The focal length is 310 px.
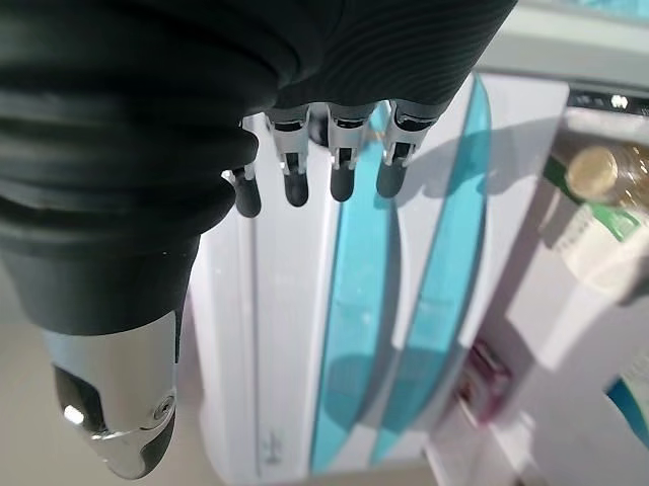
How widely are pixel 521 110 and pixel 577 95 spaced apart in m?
0.04

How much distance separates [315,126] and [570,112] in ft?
0.58

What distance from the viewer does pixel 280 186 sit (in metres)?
0.24

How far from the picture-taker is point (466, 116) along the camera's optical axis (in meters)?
0.21

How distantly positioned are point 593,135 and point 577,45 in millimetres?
62

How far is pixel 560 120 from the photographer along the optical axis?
218mm

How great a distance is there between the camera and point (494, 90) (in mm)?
206

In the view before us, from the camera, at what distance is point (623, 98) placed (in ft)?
0.71

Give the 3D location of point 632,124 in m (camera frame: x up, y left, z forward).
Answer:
(0.087, -0.222, 0.223)

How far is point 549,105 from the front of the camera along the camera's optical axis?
0.702 ft

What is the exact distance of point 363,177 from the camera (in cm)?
22.2

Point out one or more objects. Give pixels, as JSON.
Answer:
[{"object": "closed blue drawers", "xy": [365, 334]}]

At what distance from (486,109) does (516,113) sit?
2.3cm

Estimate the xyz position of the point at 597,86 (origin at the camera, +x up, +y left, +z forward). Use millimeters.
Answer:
(108, -188, 213)

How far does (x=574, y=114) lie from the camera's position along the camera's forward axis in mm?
218
